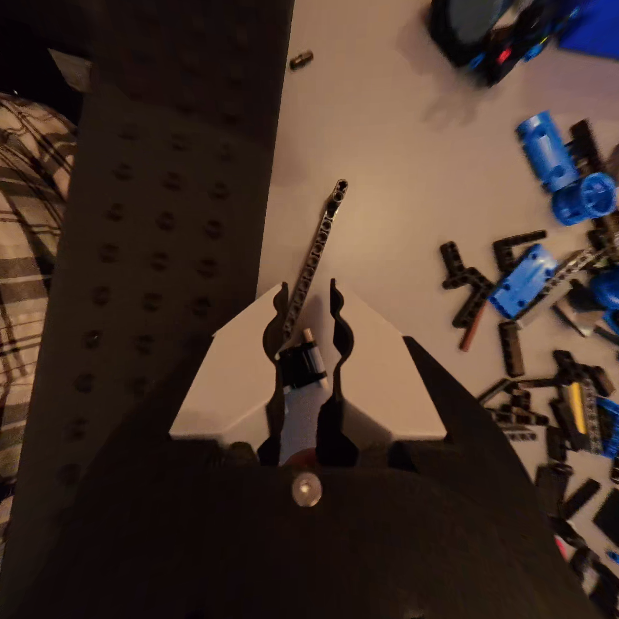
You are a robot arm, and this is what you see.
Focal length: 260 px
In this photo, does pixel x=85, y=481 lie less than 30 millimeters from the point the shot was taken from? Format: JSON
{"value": false}

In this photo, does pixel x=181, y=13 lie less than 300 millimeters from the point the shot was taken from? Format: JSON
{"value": true}

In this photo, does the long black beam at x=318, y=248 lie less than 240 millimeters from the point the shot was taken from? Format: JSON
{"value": true}

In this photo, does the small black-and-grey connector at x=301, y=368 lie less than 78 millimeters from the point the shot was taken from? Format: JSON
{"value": false}

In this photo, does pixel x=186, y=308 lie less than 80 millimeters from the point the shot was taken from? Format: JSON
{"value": false}

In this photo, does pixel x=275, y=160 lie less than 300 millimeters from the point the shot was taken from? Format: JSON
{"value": true}

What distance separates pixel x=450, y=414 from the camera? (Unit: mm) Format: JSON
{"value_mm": 68}

